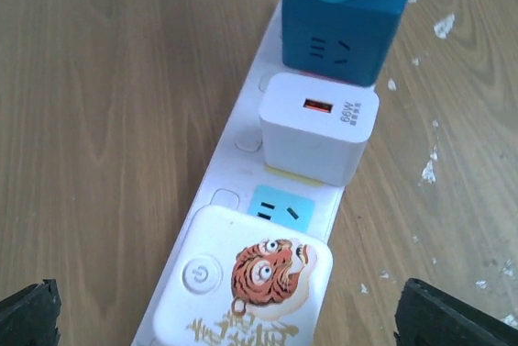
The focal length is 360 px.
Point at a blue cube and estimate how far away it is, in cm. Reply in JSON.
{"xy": [339, 42], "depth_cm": 19.2}
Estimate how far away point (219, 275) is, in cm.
13.2
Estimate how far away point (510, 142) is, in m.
0.220
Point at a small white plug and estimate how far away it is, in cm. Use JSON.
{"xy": [317, 121], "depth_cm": 15.8}
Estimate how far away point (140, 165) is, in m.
0.258
